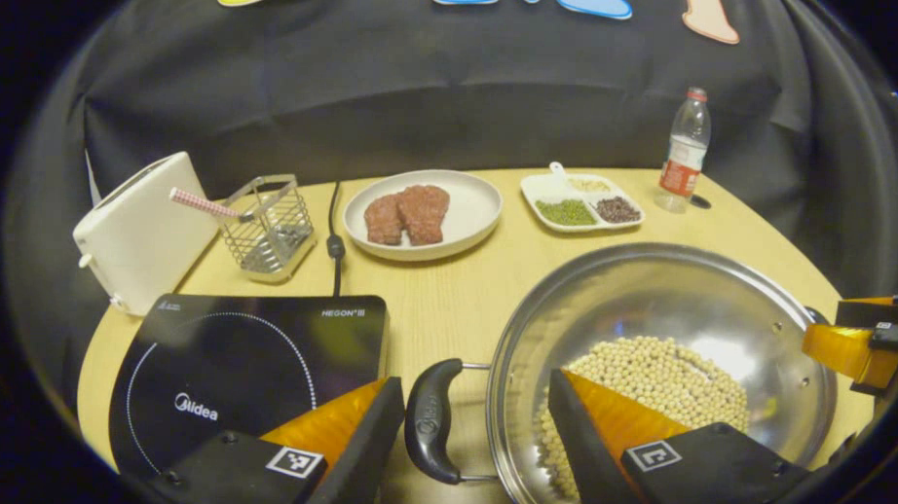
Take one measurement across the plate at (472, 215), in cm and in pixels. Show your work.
True size ≈ 19.1 cm
Edge pixels: (344, 221), (500, 209)
Size in the image = √((500 − 344)² + (221 − 209)²) = 156 px
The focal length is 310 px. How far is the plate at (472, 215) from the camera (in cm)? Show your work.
Depth = focal length × true size ÷ size in the image = 310 × 19.1 ÷ 156 = 38.0 cm
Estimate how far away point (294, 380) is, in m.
0.153
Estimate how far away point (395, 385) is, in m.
0.136
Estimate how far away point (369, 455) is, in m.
0.085
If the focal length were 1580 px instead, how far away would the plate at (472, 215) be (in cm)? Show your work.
Depth = focal length × true size ÷ size in the image = 1580 × 19.1 ÷ 156 = 193.4 cm
